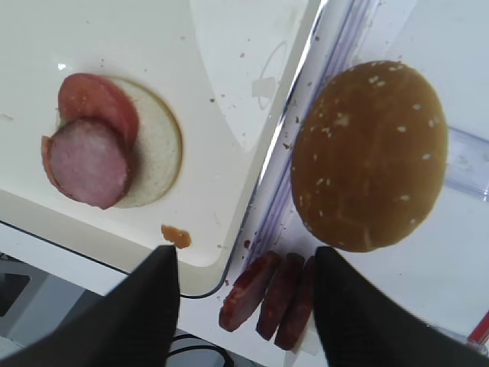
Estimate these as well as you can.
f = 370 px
the meat patty located at (85, 157) left or right of hand: left
the meat patty located at (85, 157) distance along gripper axis: 0.124 m
